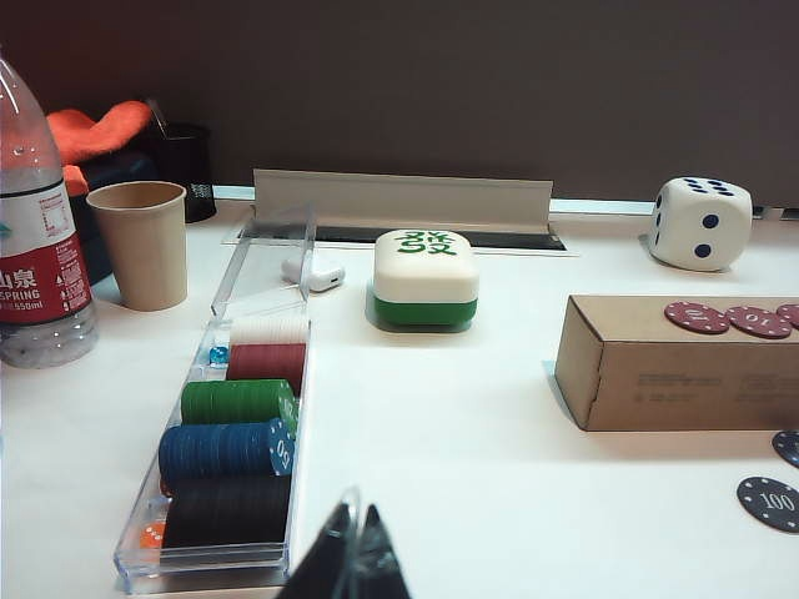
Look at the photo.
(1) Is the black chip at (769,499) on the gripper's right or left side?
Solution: right
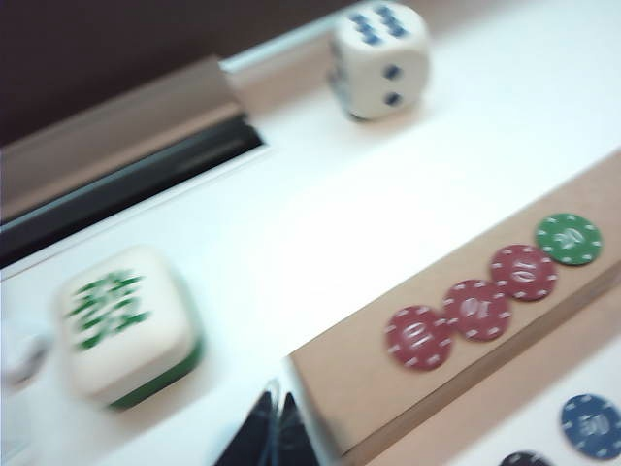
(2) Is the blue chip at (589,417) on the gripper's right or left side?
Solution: right
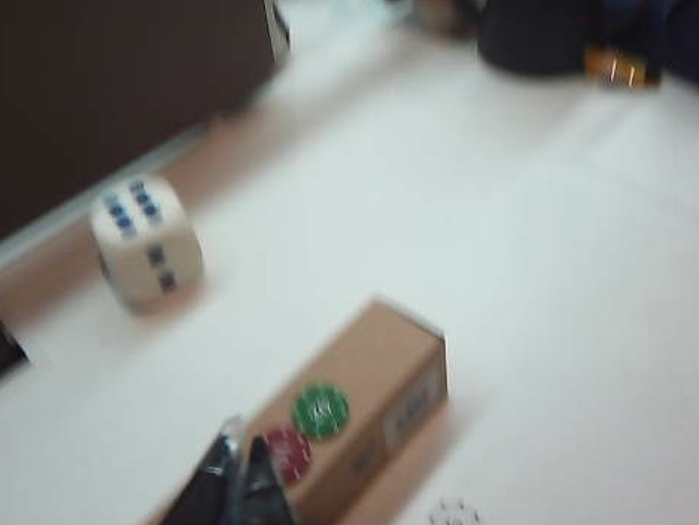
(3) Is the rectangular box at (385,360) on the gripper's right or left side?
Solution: right
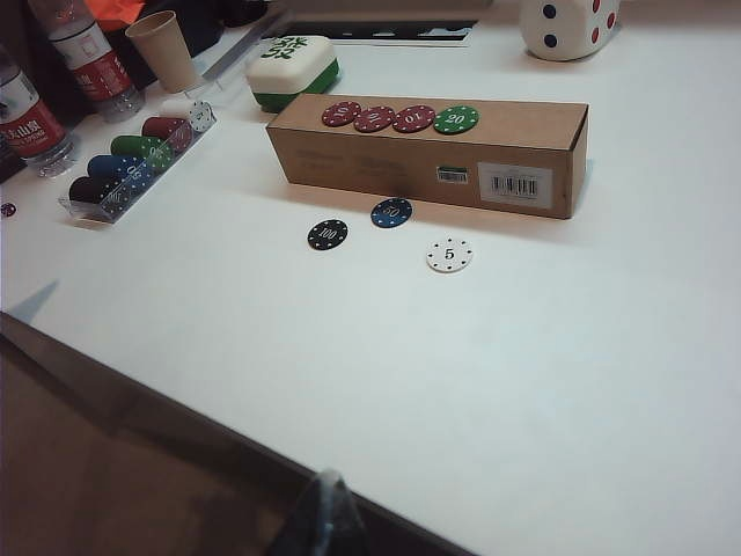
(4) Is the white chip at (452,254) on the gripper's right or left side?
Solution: right
